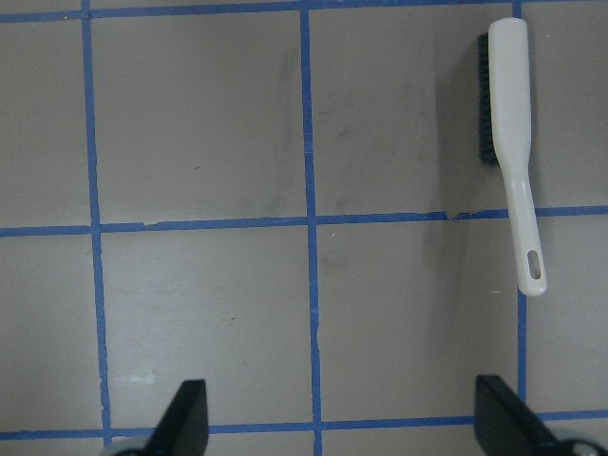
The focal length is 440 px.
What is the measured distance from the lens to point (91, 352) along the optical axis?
0.51 m

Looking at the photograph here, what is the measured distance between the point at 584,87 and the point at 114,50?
1.727 ft

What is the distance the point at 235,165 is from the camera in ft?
1.62

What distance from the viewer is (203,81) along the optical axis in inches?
19.23

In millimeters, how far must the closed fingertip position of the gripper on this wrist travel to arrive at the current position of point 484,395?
50

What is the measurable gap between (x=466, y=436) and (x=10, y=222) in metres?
0.58

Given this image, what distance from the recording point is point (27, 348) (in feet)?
1.66

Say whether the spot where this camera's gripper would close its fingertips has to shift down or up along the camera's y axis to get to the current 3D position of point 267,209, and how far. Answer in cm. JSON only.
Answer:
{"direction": "up", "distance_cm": 7.8}

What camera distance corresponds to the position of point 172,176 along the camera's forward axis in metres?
0.49

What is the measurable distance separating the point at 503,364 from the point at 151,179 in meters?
0.46

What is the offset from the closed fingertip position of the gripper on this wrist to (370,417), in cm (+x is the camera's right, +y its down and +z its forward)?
(5.9, 16.4, 35.0)

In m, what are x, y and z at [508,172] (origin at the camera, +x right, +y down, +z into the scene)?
(0.199, -0.053, 0.439)

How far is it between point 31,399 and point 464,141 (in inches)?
22.83

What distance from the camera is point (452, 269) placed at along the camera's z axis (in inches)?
19.72

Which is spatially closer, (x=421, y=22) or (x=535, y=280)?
(x=535, y=280)

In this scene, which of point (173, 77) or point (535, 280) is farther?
point (173, 77)

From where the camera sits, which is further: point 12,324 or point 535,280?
point 12,324

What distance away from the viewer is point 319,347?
1.658 ft

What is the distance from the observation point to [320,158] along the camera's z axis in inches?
19.44

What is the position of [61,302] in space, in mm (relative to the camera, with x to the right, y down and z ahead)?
(-285, 89, 502)

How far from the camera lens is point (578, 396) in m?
0.51

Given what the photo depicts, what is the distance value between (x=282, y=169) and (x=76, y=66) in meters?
0.26

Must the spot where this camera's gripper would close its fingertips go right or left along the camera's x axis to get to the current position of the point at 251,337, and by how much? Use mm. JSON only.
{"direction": "left", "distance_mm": 78}

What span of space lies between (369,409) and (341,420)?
0.112 feet

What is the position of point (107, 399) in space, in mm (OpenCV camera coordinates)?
(-234, 203, 508)
